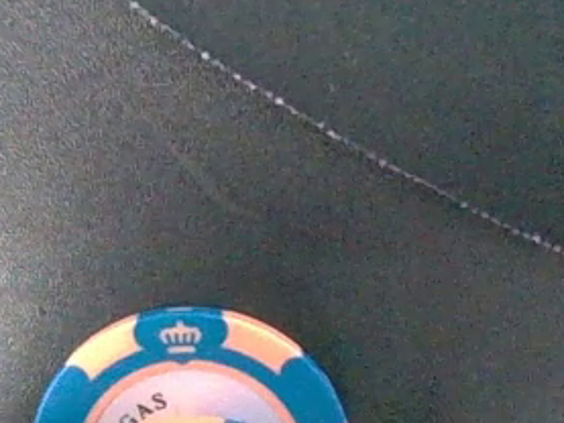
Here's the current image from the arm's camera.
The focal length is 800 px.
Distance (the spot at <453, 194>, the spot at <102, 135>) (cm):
4.0
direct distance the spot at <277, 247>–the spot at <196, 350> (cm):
1.5
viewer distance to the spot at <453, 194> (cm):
9.2
